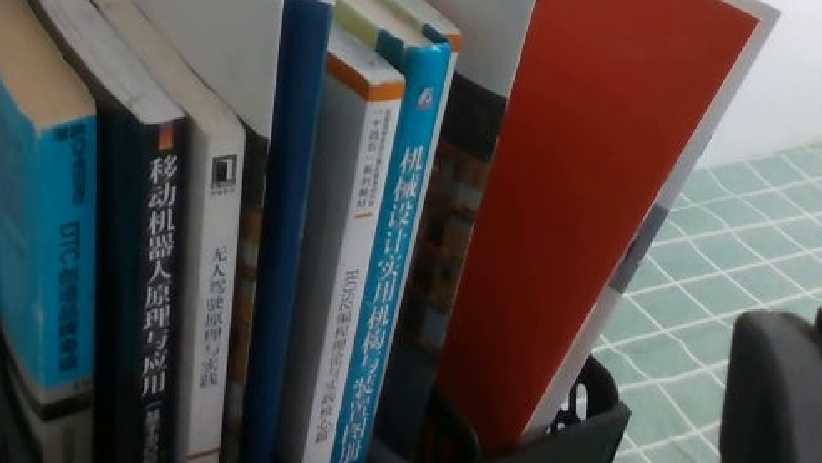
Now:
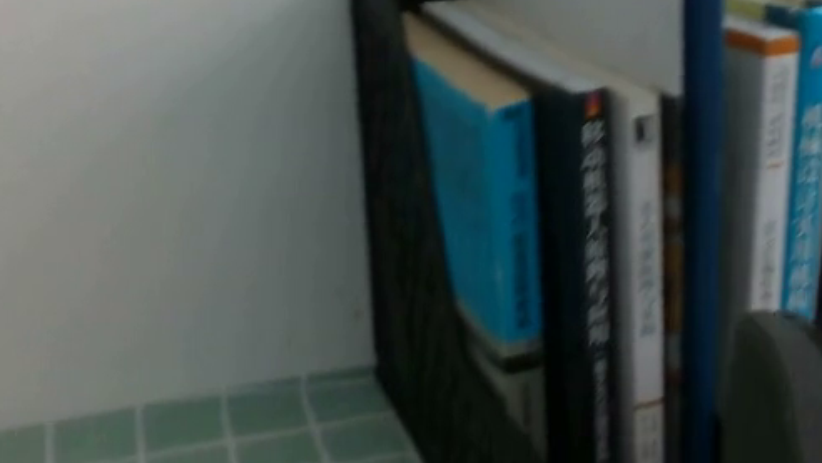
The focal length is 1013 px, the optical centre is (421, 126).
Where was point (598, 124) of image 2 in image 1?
[171, 160]
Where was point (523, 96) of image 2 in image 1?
[88, 109]
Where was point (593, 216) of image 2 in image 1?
[157, 260]
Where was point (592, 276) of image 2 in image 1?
[151, 324]
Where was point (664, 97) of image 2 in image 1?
[250, 137]
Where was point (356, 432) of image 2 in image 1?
out of view
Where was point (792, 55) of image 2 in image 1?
[396, 101]
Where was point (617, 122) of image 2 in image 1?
[195, 158]
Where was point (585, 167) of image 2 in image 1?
[152, 206]
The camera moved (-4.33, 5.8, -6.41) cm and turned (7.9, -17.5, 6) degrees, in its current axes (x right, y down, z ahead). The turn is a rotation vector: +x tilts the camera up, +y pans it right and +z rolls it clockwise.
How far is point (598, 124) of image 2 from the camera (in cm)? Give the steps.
In image 1: (171, 160)
Lens distortion: small
Corrected for the turn = (171, 160) rotated by (-7.9, 17.5, -6) degrees = (496, 309)
Parallax in y = 309 - 124 = 185 px
Pixels from centre = 309 - 126 = 183 px
Depth = (focal length * move down - pixels from centre * move ahead) / parallax = (1013 * 5.8 - 183 * (-6.41)) / 185 = (5875.4 - (-1173.03)) / 185 = 7048.43 / 185 = 38.1 cm
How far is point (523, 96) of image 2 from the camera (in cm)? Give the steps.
In image 1: (88, 109)
Lens distortion: small
Corrected for the turn = (88, 109) rotated by (-7.9, 17.5, -6) degrees = (414, 265)
Parallax in y = 265 - 96 = 169 px
Pixels from centre = 265 - 126 = 139 px
Depth = (focal length * move down - pixels from centre * move ahead) / parallax = (1013 * 5.8 - 139 * (-6.41)) / 169 = (5875.4 - (-890.99)) / 169 = 6766.39 / 169 = 40.0 cm
